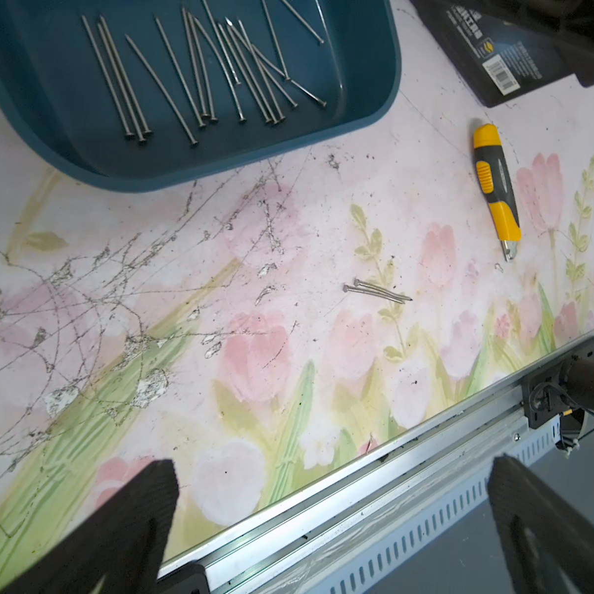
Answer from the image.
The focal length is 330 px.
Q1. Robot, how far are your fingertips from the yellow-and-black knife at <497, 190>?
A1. It measures 14.9 inches.

